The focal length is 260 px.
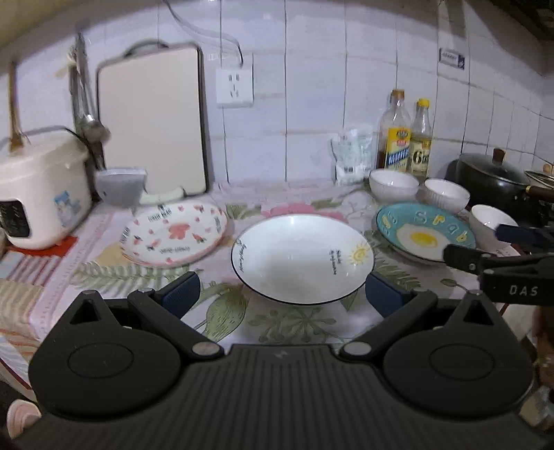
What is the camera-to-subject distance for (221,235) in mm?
422

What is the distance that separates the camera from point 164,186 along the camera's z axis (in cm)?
57.8

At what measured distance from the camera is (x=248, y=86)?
21.60 inches

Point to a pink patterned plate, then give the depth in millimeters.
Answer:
(172, 233), 449 millimeters

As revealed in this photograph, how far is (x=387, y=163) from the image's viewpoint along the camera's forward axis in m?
0.628

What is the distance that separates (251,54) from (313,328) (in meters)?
0.566

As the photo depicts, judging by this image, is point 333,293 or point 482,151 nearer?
point 333,293

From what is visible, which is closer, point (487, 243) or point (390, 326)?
point (390, 326)

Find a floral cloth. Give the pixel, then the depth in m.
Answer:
(221, 318), 0.296 m

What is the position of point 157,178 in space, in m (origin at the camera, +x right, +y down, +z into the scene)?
(-0.292, -0.087, 0.570)

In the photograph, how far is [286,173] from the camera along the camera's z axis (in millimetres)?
673

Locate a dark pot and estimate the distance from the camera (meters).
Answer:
(491, 176), 0.482 meters

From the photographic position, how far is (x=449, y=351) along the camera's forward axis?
0.050 meters

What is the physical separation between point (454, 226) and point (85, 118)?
0.844 metres

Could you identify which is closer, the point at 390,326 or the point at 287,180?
the point at 390,326

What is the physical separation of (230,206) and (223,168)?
0.139 metres

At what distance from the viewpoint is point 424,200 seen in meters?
0.573

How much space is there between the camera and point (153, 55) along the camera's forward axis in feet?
1.512

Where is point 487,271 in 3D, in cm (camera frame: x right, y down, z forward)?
(14.3, 3.9, 13.0)

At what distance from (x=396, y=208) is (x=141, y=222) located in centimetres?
50.7

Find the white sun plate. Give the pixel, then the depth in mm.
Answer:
(301, 258), 389 mm
